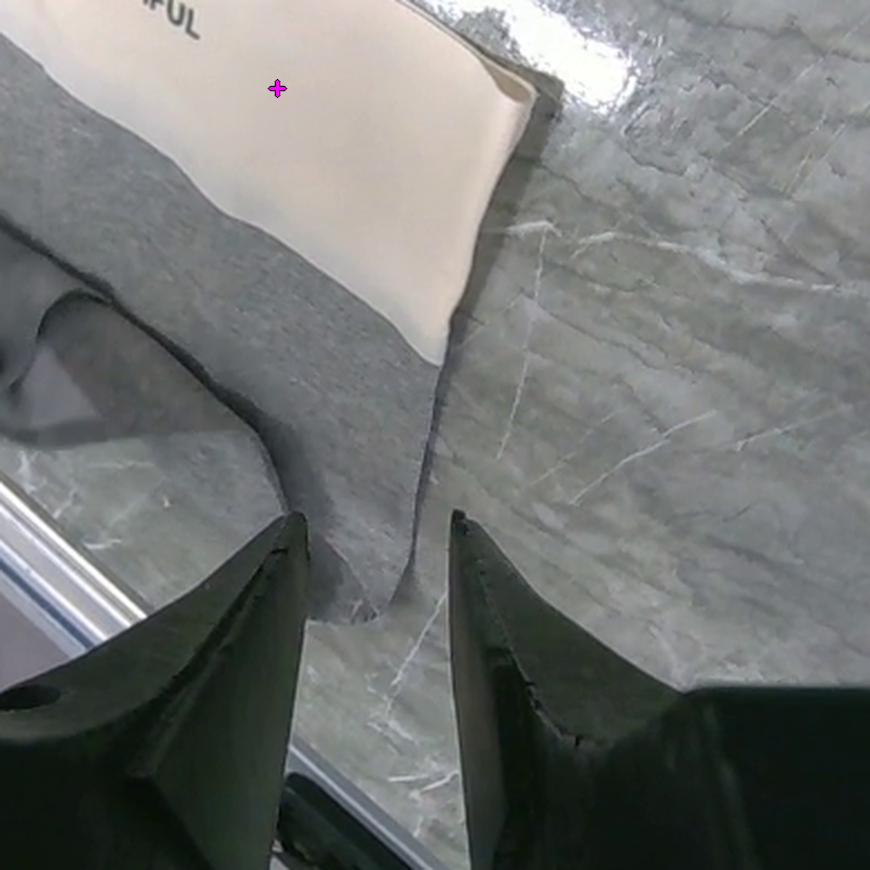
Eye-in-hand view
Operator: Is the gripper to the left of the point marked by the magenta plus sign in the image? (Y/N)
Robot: N
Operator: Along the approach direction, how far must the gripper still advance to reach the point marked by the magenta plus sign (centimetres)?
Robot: 12.5
